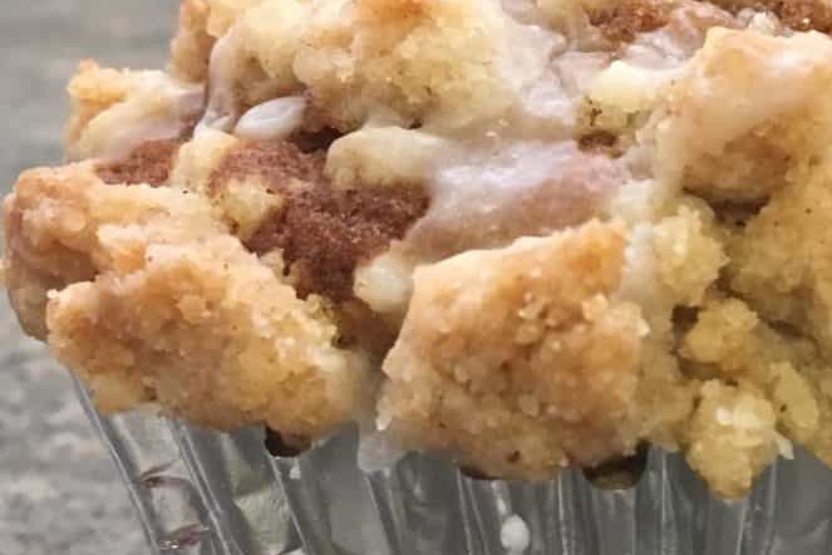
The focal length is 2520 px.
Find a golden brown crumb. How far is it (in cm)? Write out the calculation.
Position in the image: (520, 358)
Edge pixels: (390, 430), (628, 304)
Span in pixels = √((628 - 390)² + (430 - 304)²) = 269 px
Physical span ≈ 1.6 cm
Depth = focal length · physical span / span in pixels = 2520 · 1.6 / 269 = 15.0 cm
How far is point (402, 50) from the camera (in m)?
0.165
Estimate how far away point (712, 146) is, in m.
0.157
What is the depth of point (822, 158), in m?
0.160
